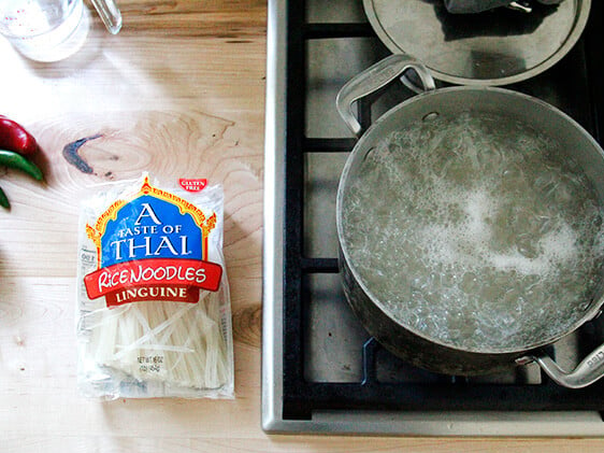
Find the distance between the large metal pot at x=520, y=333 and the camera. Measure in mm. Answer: 1073mm
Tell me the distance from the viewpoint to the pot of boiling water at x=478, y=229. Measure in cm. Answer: 111.5cm
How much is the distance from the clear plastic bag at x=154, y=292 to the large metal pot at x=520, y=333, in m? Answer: 0.367m
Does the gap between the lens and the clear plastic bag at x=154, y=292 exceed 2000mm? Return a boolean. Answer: false
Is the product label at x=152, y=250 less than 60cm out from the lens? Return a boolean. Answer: false
